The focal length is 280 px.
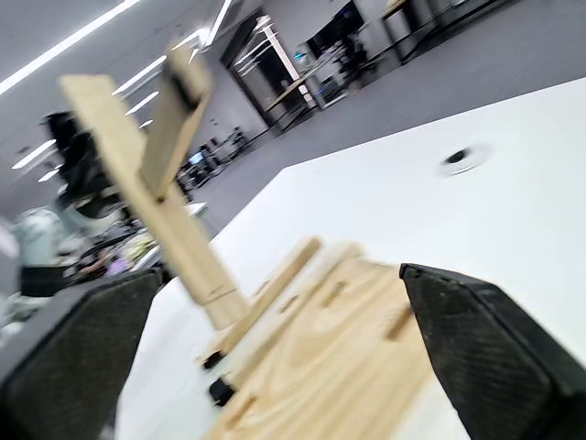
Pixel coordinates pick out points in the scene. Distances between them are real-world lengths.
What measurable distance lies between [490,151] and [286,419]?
363mm

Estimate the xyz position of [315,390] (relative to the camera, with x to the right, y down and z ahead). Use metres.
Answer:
(0.023, 0.120, 0.229)

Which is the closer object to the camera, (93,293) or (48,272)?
(93,293)

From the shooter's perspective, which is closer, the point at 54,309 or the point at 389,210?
the point at 54,309

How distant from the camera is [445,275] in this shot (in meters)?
0.077

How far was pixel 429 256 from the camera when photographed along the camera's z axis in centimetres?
27.7

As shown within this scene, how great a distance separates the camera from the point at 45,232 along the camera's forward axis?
0.344 metres

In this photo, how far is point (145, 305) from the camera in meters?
0.086

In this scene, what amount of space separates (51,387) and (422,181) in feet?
1.356

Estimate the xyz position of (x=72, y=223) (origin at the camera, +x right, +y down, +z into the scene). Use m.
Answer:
(-0.264, -0.027, 0.343)

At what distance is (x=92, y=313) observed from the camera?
0.064 meters

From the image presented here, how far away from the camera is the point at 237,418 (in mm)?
247

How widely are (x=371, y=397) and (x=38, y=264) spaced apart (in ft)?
1.338

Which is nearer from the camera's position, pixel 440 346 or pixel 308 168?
pixel 440 346

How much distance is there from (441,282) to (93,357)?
8.8 centimetres

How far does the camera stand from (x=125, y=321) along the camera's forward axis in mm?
76

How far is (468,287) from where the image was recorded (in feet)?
0.220
